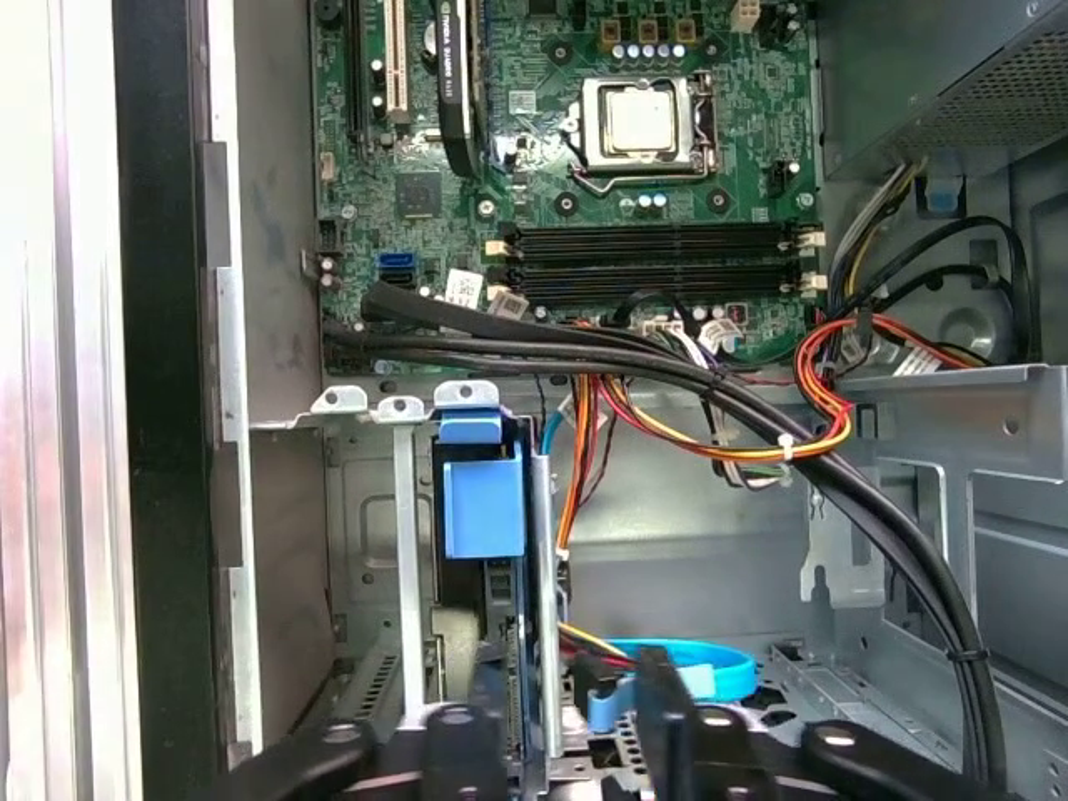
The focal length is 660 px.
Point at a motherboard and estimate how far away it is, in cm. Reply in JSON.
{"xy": [536, 159], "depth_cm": 32.3}
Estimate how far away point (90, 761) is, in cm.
33.5
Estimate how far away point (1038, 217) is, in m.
0.33
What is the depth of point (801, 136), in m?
0.33
